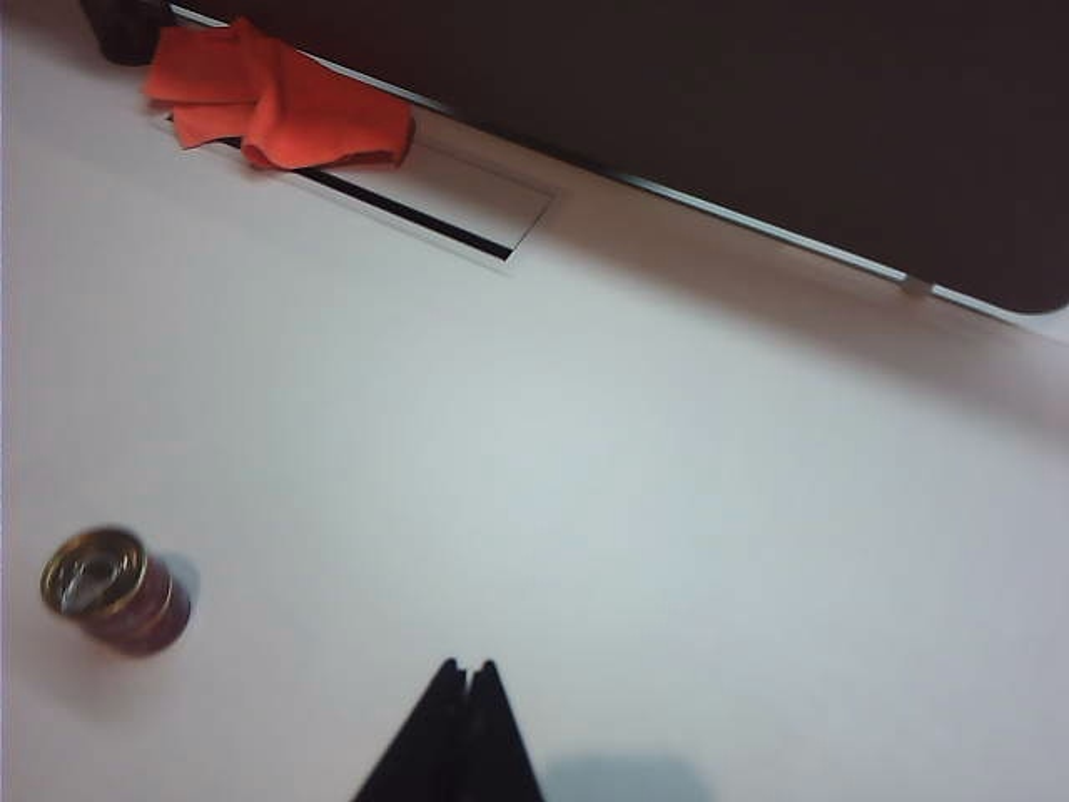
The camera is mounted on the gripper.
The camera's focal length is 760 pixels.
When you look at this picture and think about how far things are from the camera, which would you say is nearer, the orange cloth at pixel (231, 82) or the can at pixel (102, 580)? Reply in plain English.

Of the orange cloth at pixel (231, 82) and the can at pixel (102, 580), the one in front from the camera's view is the can.

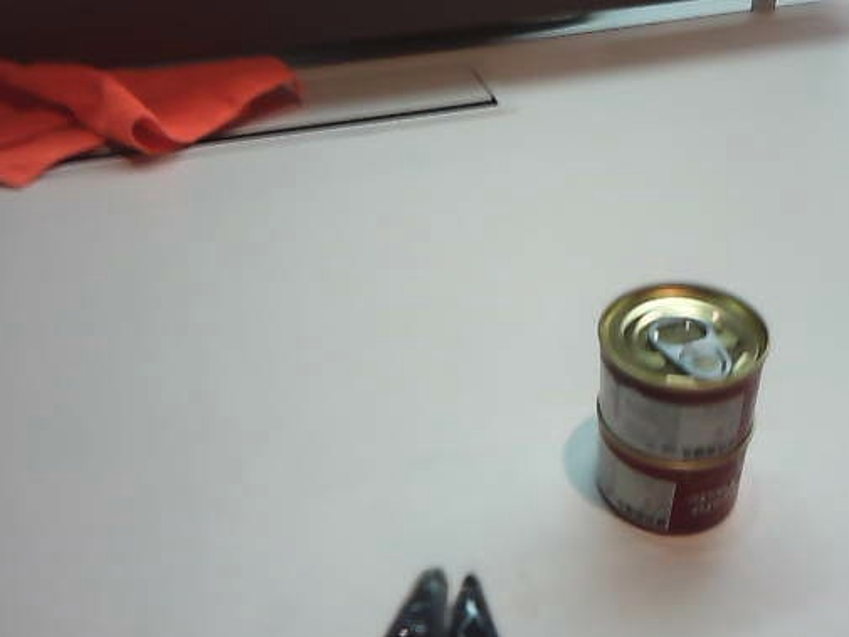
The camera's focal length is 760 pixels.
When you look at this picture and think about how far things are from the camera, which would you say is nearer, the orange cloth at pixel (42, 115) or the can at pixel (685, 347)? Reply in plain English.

Of the orange cloth at pixel (42, 115) and the can at pixel (685, 347), the one in front from the camera's view is the can.

